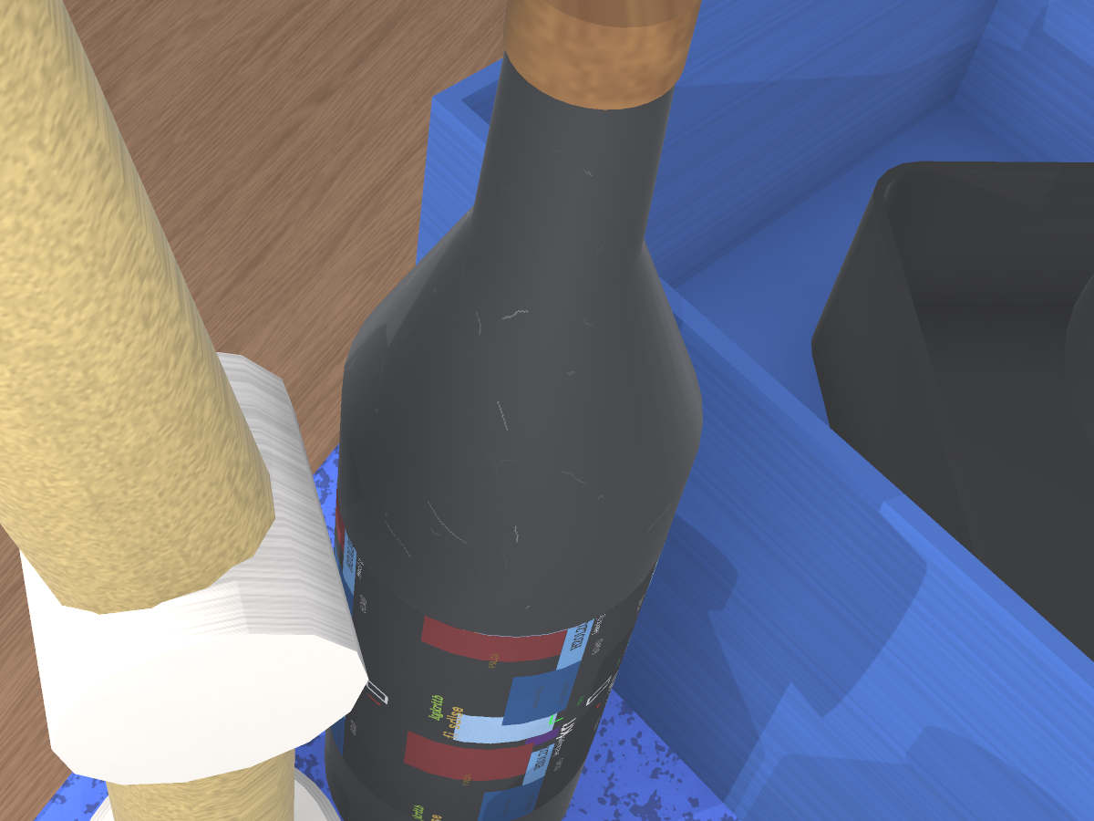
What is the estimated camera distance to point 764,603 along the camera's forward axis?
0.426m

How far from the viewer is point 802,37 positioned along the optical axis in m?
0.542

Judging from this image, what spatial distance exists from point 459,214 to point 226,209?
1.056 metres

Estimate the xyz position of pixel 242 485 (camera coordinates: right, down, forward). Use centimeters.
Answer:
(-5.0, 1.2, 27.3)

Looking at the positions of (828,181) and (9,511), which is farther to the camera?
(828,181)

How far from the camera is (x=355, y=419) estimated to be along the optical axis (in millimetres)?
338

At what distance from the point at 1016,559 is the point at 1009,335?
97 millimetres

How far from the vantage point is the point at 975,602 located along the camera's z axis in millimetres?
360

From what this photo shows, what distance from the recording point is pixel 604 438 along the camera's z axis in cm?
31.9

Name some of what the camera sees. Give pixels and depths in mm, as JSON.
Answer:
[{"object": "bottle", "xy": [517, 439], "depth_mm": 315}]

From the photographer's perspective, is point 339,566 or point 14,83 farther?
point 339,566

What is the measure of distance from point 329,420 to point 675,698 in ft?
2.892

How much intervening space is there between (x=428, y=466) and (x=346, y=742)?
144 mm

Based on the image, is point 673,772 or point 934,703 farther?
point 673,772

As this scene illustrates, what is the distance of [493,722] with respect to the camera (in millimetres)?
393

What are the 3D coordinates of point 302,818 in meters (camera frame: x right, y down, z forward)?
(-0.065, 0.109, 0.448)

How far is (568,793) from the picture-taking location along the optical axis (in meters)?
0.469

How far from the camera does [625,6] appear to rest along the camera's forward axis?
252mm
